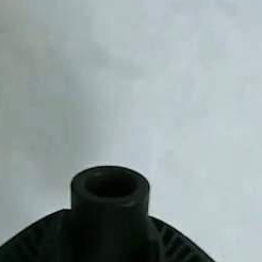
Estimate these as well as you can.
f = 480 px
Between the spot at pixel column 15, row 15 and the upright black sleeve near column 111, row 241, the distance is 7.6 centimeters.
The distance separating the spot at pixel column 183, row 195 and the spot at pixel column 243, row 145 is roughly 2.7 centimeters.
The camera is separated from the upright black sleeve near column 111, row 241 by 11.3 centimeters.
The camera depth at the spot at pixel column 24, row 35 is 14.8 centimeters.
Along the camera's viewing axis, the spot at pixel column 243, row 145 is 16.4 centimeters out.
As the crow flies, the spot at pixel column 88, row 11 to the spot at pixel column 60, row 17 is 0.9 centimeters.
The distance from the camera to the spot at pixel column 183, row 195 comes out to 16.0 centimeters.
The spot at pixel column 60, row 17 is at a depth of 15.0 centimeters.
